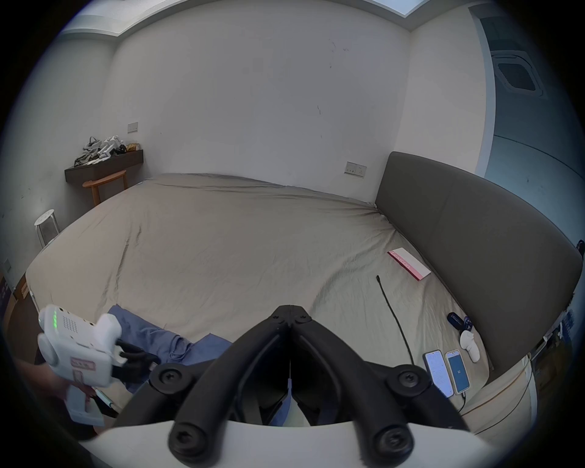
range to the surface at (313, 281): 51.7 cm
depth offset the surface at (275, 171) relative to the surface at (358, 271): 72.3 cm
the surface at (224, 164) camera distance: 127.7 cm
